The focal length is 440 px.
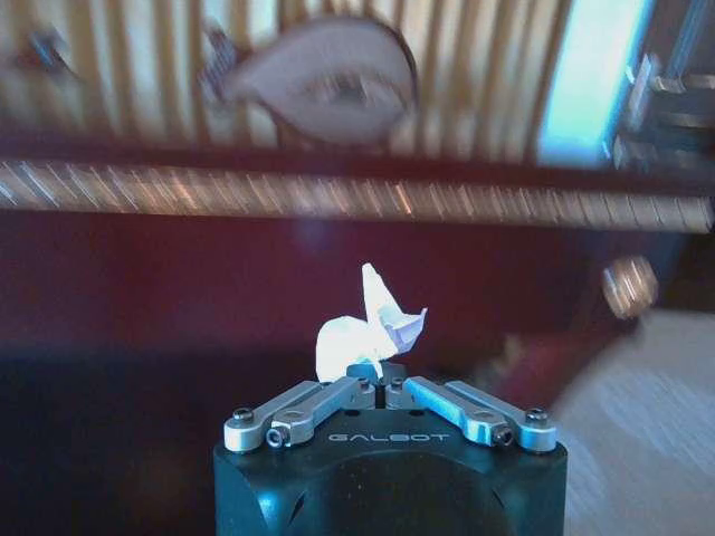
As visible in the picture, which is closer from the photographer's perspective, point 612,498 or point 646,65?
point 612,498

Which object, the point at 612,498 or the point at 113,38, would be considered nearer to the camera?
the point at 612,498

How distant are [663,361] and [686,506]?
0.701m

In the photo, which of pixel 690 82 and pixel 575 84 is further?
pixel 575 84

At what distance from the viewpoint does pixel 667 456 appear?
1151mm

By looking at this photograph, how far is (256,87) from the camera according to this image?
1.630 m

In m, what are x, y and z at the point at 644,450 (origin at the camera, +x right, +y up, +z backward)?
(0.779, -0.485, -1.162)

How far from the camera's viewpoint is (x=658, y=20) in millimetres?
1523

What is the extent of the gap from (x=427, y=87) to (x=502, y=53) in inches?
18.13

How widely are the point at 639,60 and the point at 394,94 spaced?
90.2 cm

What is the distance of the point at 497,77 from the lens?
2.426 metres

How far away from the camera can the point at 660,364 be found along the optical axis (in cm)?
155.0

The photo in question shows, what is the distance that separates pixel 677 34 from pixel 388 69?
102.1 centimetres

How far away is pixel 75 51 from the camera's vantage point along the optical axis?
6.506 ft

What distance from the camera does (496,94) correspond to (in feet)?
8.087

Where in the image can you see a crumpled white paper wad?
(368,331)

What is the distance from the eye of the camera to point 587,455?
44.59 inches

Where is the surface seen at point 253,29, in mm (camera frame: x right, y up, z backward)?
(-480, 1150, -2074)
